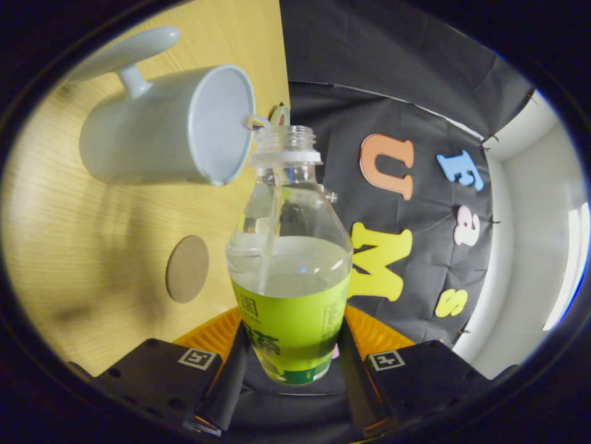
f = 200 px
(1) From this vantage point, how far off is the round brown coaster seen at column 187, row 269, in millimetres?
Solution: approx. 291 mm
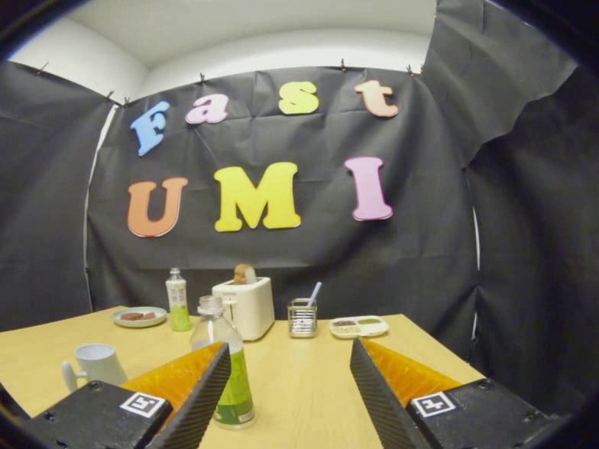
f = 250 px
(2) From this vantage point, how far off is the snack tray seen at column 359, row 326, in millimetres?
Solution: approx. 583 mm
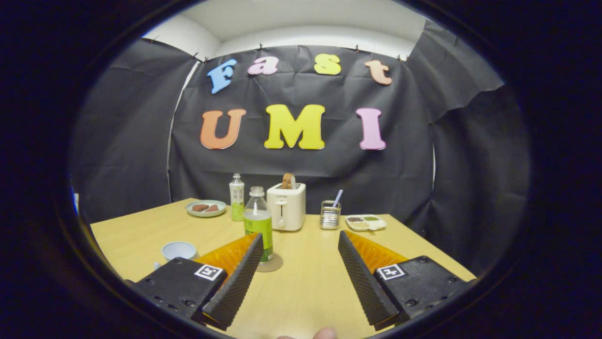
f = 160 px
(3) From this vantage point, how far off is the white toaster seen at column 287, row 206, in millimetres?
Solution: approx. 526 mm
